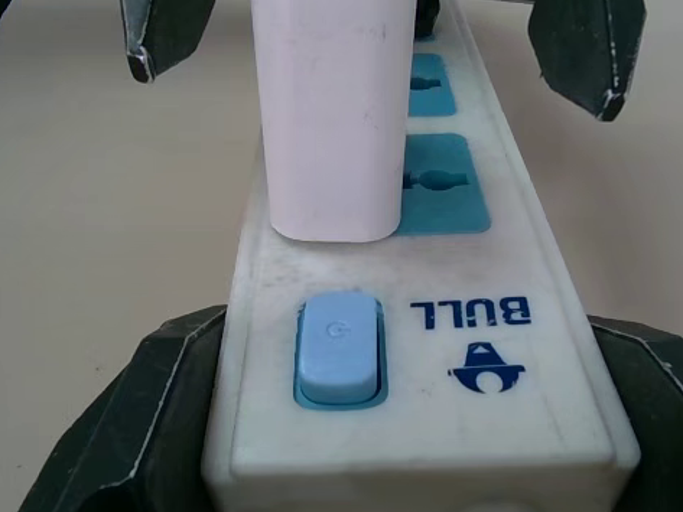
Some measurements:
> Give me the range from the camera to the strip at pixel x=420, y=361.
1) 39mm
2) 9mm
3) 80mm
4) 19mm
3
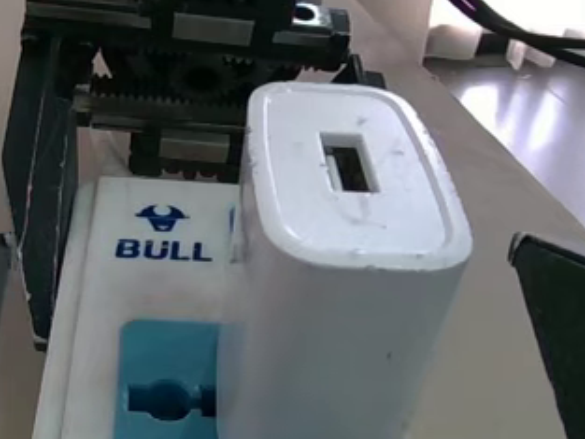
> Give me the range from the camera to the charger at pixel x=341, y=296.
1) 525mm
2) 87mm
3) 158mm
4) 288mm
2
